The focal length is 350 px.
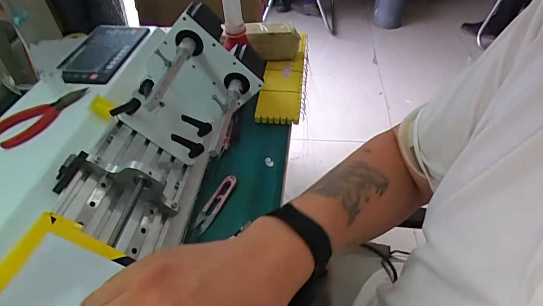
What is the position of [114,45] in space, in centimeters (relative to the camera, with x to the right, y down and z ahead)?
(-25.7, -17.7, 56.7)

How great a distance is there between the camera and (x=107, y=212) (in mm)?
383

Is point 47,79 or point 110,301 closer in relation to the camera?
point 110,301

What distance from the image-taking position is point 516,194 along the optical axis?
206 mm

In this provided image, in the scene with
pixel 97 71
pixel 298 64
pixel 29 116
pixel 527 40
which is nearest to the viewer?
pixel 527 40

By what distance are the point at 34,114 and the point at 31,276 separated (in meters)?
0.247

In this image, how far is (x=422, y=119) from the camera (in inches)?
14.27

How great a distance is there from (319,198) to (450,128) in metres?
0.139

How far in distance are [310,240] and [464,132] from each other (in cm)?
16.9

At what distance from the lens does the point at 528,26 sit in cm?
25.7

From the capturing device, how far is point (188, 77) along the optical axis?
49.6cm

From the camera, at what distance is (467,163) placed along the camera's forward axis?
0.266 meters

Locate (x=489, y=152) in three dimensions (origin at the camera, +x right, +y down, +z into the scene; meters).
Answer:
(0.152, 0.000, 0.242)

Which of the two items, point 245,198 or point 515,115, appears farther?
point 245,198

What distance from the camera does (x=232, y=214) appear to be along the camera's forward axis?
47.7 cm

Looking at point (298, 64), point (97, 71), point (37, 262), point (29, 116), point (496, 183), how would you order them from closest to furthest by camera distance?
1. point (496, 183)
2. point (37, 262)
3. point (29, 116)
4. point (97, 71)
5. point (298, 64)

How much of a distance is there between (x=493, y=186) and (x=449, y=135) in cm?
11.3

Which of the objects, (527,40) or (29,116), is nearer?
(527,40)

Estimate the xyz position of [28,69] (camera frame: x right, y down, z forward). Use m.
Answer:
(-0.388, -0.133, 0.551)

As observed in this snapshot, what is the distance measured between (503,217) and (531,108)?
71 mm

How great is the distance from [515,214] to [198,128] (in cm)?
40.2

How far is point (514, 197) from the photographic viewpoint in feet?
0.680

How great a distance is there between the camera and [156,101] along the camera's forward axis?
368 millimetres
